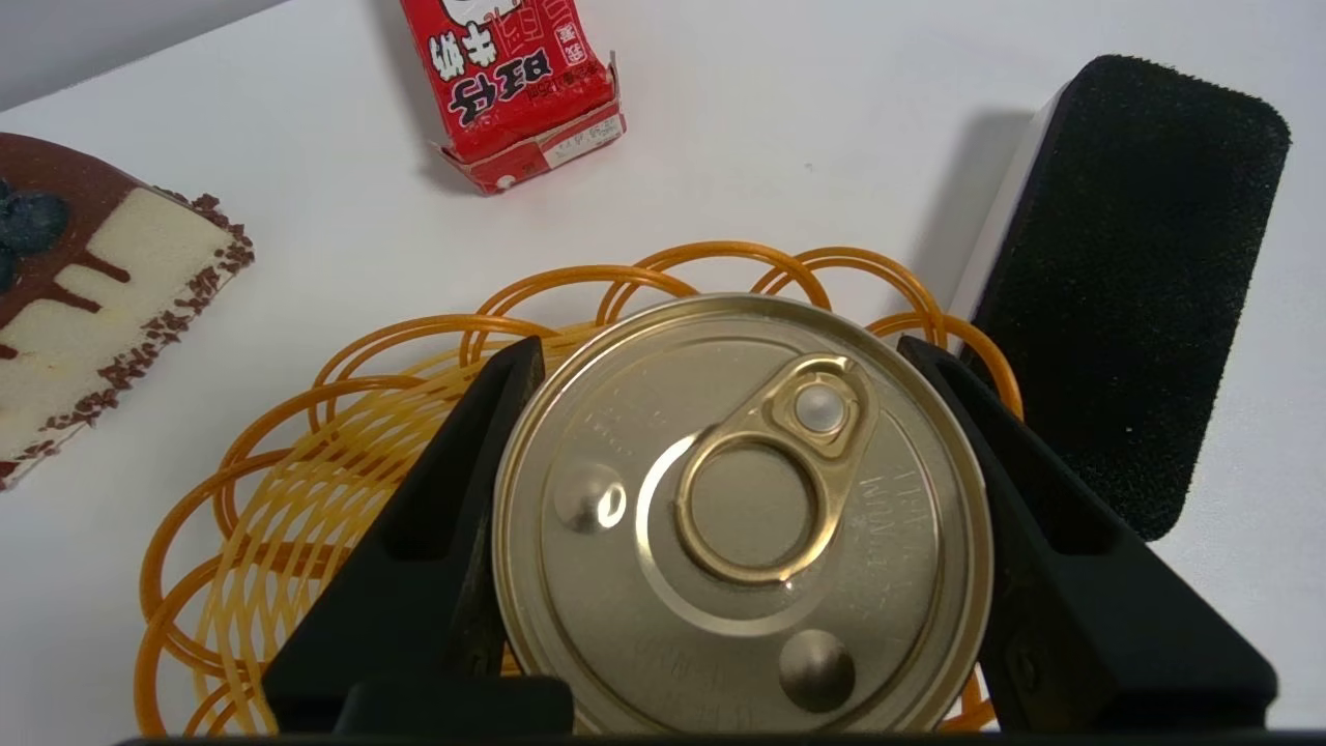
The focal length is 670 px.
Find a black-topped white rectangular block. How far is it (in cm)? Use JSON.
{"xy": [1125, 280], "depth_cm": 16.8}
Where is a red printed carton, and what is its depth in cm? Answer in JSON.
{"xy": [513, 88], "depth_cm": 19.3}
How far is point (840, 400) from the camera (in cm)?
9.1
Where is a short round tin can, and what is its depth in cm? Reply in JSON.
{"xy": [740, 508], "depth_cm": 8.5}
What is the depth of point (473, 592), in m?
0.078
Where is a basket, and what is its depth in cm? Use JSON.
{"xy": [312, 456], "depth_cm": 15.4}
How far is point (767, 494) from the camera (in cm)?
8.6
